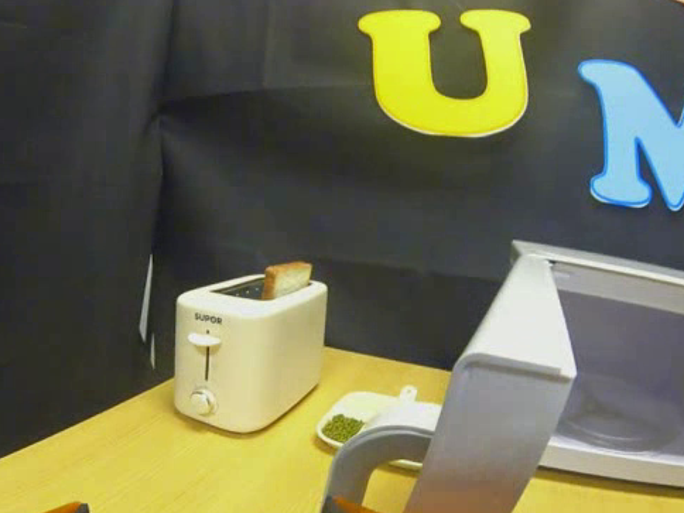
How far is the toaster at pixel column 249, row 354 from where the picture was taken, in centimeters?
41.3cm.
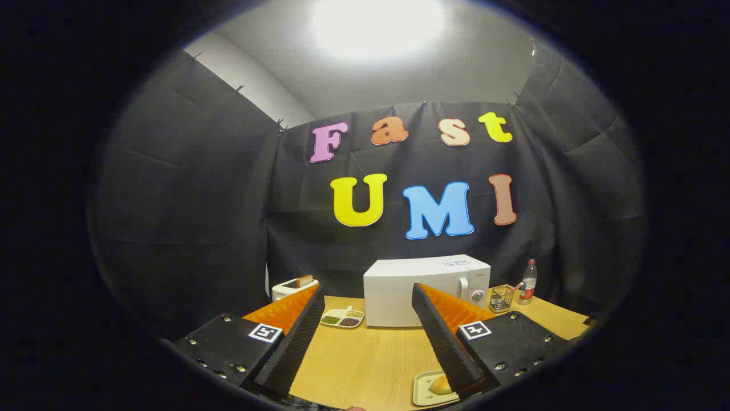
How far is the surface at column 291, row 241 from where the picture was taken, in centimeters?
96.3cm.
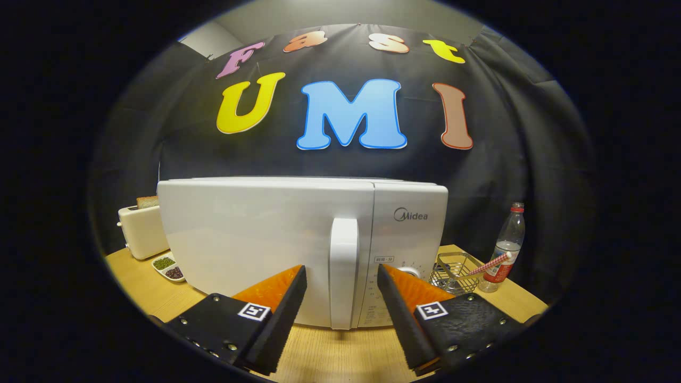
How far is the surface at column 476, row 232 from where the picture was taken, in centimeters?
46.6cm.
